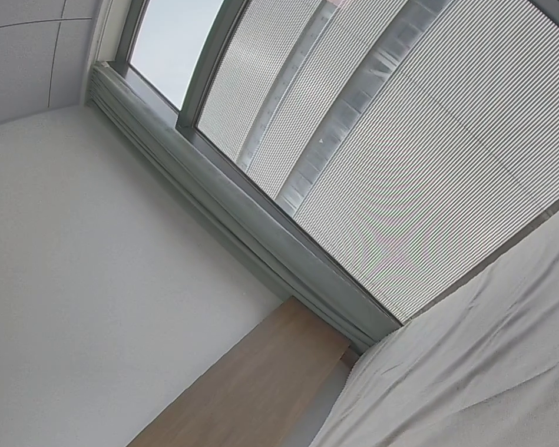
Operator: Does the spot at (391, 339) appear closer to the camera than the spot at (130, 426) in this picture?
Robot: no
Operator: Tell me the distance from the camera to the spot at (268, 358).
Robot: approx. 1238 millimetres
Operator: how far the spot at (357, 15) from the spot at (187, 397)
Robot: approx. 1587 millimetres
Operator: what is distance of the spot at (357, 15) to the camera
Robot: approx. 1134 millimetres
